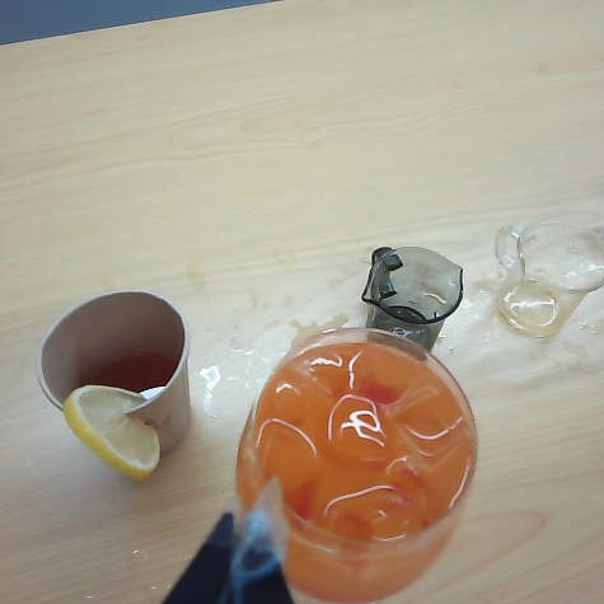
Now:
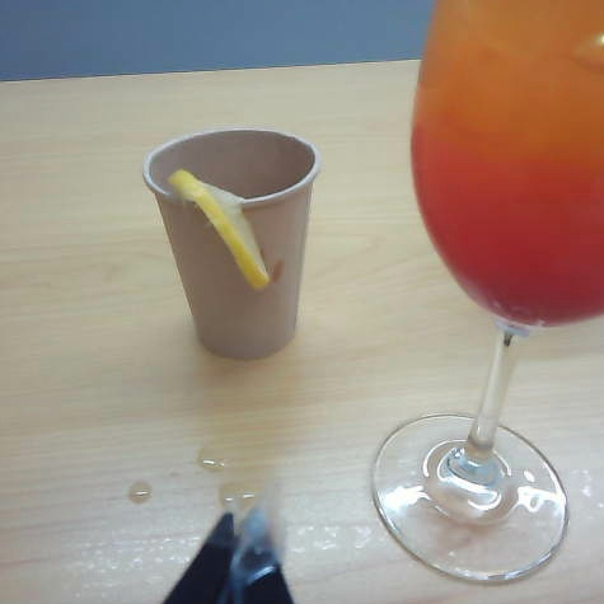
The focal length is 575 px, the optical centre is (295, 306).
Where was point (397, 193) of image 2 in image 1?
[272, 229]
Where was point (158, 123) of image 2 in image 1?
[28, 137]
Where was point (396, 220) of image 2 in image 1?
[272, 267]
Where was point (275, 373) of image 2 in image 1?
[178, 468]
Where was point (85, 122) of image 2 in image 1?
out of view
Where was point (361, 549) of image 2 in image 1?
out of view
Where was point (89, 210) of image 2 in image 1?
out of view
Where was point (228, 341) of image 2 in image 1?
hidden
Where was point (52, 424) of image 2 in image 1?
[7, 547]
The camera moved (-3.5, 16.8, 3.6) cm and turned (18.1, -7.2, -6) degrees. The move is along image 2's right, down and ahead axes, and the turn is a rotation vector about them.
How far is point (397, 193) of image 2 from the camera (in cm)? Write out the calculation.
Match in image 1: (272, 229)
Lens distortion: small
Corrected for the turn = (272, 229) rotated by (-18.1, 7.2, 6) degrees = (344, 414)
Shift in y = 414 - 193 = 221 px
Pixels from centre = 414 - 306 = 108 px
Depth = (focal length * move down - pixels from centre * move ahead) / shift = (575 * 16.8 - 108 * 3.6) / 221 = (9660 - 388.8) / 221 = 9271.2 / 221 = 42.0 cm
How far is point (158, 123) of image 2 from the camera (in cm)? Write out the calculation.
Match in image 1: (28, 137)
Lens distortion: small
Corrected for the turn = (28, 137) rotated by (-18.1, 7.2, 6) degrees = (129, 306)
Shift in y = 306 - 123 = 183 px
Pixels from centre = 306 - 306 = 0 px
Depth = (focal length * move down - pixels from centre * move ahead) / shift = (575 * 16.8 - 0 * 3.6) / 183 = (9660 - 0) / 183 = 9660 / 183 = 52.8 cm
